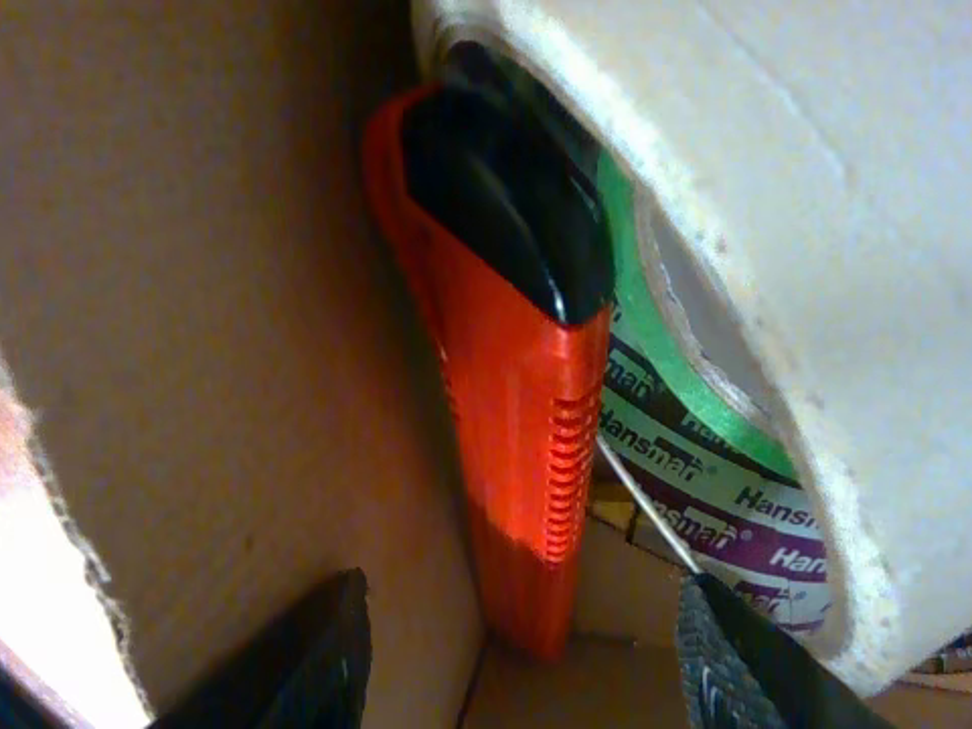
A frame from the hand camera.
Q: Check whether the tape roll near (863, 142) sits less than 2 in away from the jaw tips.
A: No
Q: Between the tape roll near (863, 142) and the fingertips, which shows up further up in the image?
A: The tape roll near (863, 142)
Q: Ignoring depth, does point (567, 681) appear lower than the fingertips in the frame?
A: Yes
